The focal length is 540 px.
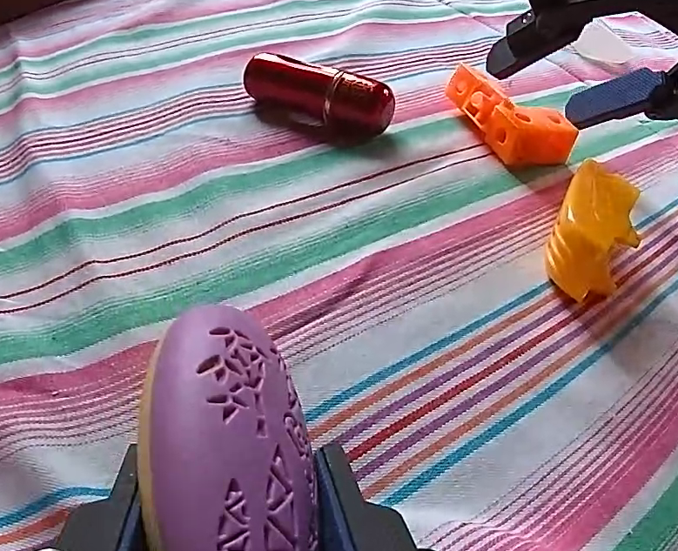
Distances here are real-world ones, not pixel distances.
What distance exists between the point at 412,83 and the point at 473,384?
0.191 meters

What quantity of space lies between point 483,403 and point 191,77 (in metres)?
0.220

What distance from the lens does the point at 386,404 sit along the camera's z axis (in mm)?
139

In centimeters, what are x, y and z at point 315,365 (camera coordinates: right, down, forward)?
(-0.6, 2.5, 14.6)

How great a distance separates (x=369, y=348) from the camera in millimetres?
152

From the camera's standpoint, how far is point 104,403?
125 mm

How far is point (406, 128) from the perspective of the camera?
24.4 centimetres

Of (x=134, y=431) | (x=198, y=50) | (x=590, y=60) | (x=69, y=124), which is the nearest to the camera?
(x=134, y=431)

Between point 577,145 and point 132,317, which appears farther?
point 577,145

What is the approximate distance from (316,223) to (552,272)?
8.6cm

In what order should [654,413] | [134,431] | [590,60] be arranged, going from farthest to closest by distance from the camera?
[590,60]
[654,413]
[134,431]

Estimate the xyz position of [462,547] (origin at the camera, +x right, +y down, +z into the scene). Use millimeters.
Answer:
(31, 60, 109)

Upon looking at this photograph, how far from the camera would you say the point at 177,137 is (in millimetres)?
221

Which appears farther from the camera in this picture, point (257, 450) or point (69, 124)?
point (69, 124)

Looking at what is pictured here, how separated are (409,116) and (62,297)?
0.592 ft

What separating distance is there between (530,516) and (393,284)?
83mm

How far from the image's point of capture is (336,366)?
0.146 metres

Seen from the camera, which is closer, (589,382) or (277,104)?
(589,382)

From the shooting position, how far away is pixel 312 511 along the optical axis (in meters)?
0.095

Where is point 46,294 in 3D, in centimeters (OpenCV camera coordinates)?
(-9.2, 0.5, 15.1)

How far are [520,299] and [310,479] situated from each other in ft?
0.340

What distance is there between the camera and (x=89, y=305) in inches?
5.90

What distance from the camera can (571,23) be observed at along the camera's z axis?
0.168 metres
